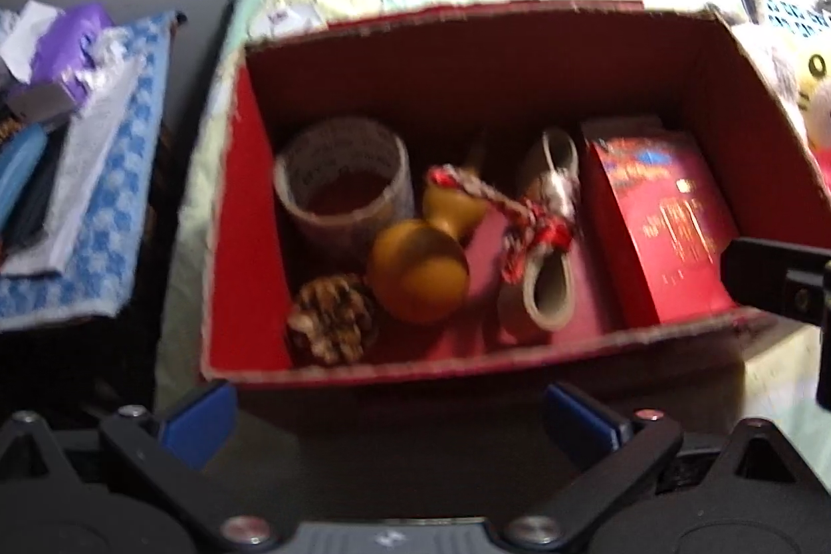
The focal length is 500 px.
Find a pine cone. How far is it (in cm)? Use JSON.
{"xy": [330, 319], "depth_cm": 27.1}
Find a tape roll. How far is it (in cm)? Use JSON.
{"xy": [344, 186], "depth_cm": 35.6}
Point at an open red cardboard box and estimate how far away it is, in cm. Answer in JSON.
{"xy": [236, 236], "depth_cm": 22.0}
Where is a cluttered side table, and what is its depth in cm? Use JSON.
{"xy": [46, 236], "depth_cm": 38.9}
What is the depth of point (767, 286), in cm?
11.0
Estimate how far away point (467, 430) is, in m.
0.271
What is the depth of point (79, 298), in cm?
36.3
